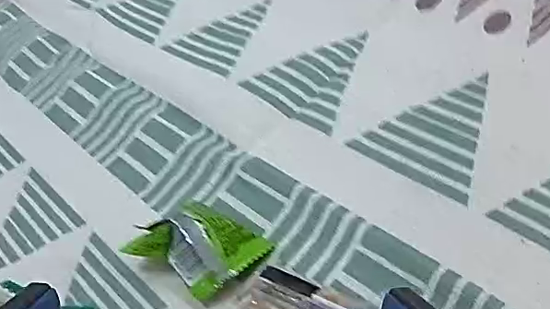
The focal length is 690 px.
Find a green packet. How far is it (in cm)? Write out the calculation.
Location: (199, 240)
Edge pixels: (179, 276), (219, 213)
Apparent size = √((219 - 179)² + (276 - 213)²) = 75 px
True size ≈ 3.4 cm
Distance = focal length × true size / apparent size = 690 × 3.4 / 75 = 31.3 cm
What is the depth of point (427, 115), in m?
0.322
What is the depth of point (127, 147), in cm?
40.5
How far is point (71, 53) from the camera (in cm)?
49.5
